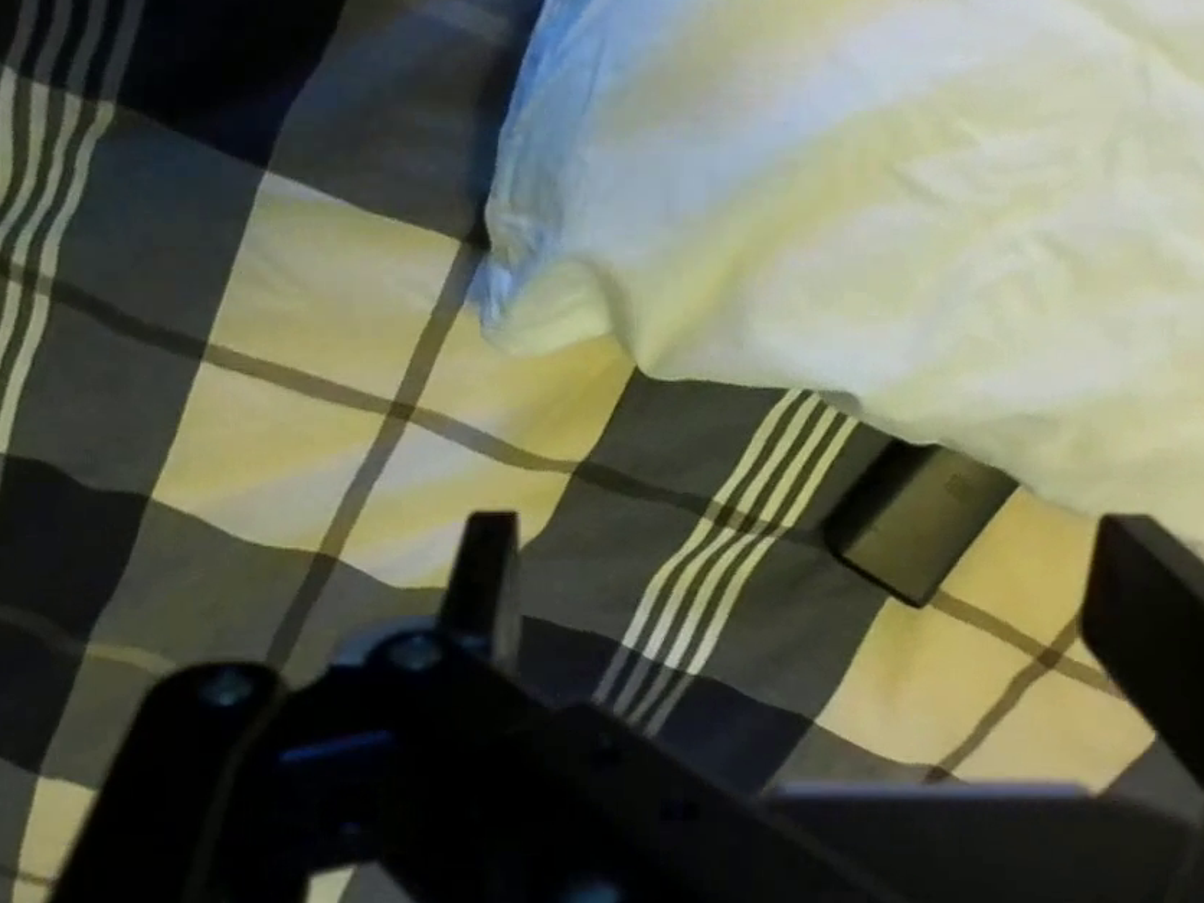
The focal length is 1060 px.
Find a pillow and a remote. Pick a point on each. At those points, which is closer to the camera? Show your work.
Pillow: pixel (1052, 210), depth ~ 31.4 cm
Remote: pixel (925, 523), depth ~ 44.0 cm
Depths: 31.4 < 44.0
Closer to the camera: pillow
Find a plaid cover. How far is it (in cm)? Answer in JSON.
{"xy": [288, 383], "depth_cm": 41.7}
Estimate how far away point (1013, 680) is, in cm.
48.8
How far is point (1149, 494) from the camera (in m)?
0.37
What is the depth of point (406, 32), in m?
0.36
